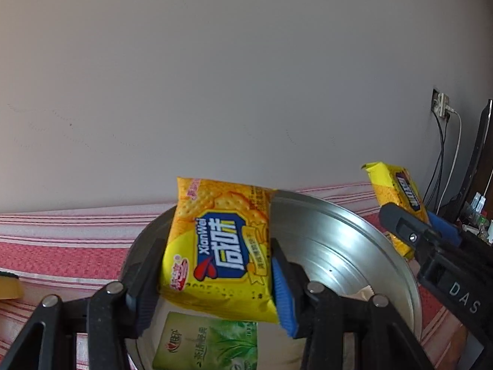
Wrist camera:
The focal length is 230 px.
how wide the yellow packet at [216, 265] is? Roughly is fine. Spell it out.
Forty-two millimetres

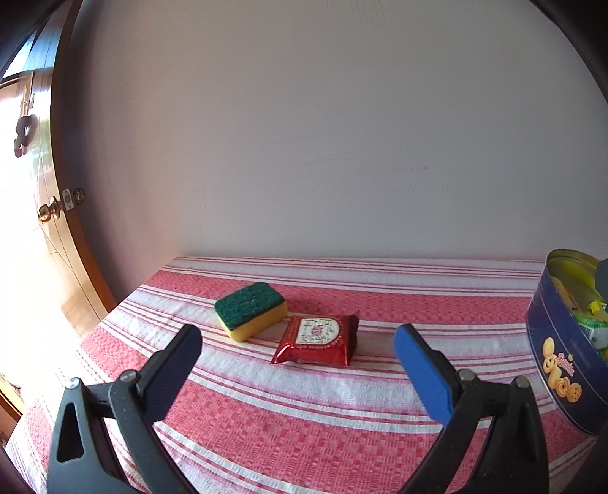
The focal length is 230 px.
how wide the small green-and-yellow sponge is? Roughly is fine. Spell it out.
Sixty-nine millimetres

